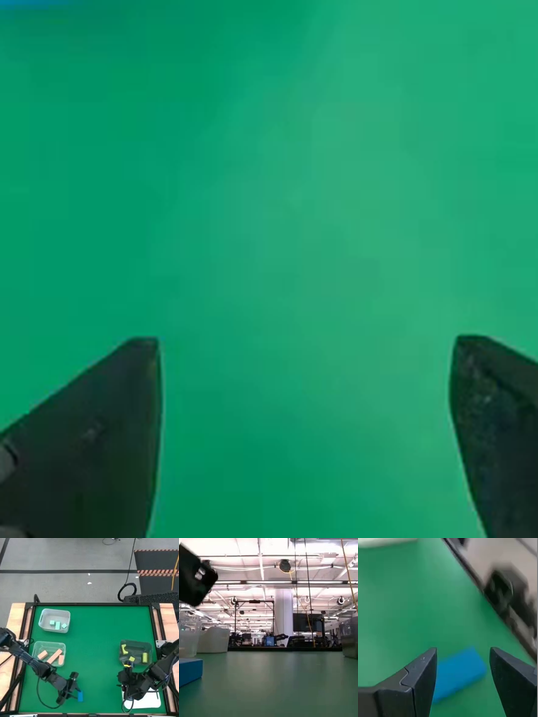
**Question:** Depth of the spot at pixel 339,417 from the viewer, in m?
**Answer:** ~0.268 m

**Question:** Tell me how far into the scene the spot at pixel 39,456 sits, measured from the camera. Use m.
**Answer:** ~0.069 m

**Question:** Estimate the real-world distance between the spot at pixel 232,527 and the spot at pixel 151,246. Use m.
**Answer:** ~0.100 m

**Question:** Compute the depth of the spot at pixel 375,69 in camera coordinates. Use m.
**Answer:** ~0.300 m

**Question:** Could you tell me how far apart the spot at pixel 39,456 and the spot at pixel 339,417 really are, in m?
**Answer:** ~0.206 m

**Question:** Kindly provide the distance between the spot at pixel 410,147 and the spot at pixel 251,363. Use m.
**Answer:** ~0.099 m

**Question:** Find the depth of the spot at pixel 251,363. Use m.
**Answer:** ~0.272 m

